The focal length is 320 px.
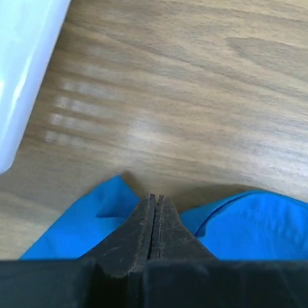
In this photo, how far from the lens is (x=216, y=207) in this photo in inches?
6.82

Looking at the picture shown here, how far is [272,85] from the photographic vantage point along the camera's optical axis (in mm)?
171

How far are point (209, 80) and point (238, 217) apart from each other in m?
0.078

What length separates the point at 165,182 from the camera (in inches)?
7.08

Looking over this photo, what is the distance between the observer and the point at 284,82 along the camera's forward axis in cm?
17.1

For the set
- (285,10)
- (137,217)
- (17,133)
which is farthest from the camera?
(285,10)

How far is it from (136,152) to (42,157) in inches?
2.12

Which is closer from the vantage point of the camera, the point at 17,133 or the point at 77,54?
the point at 17,133

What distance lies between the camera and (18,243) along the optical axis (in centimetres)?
18.9

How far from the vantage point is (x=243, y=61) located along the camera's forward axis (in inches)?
6.74

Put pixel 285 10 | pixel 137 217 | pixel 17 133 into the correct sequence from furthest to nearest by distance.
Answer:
pixel 285 10 > pixel 137 217 > pixel 17 133

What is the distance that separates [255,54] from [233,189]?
7.5 cm

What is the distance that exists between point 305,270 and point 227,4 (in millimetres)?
167

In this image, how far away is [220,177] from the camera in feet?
0.582

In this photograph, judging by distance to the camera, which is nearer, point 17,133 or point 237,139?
point 17,133

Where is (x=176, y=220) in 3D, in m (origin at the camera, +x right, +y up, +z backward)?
(0.008, -0.023, -0.108)

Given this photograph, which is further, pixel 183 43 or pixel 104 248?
pixel 183 43

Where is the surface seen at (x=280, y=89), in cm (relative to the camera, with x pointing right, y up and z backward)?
(7.0, 3.5, -17.1)

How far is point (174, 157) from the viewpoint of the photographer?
178 mm

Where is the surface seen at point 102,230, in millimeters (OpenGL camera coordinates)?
(-28, -42, -172)

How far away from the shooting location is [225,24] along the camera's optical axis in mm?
170

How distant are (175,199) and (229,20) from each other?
10.2cm

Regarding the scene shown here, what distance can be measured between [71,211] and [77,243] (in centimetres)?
1.9
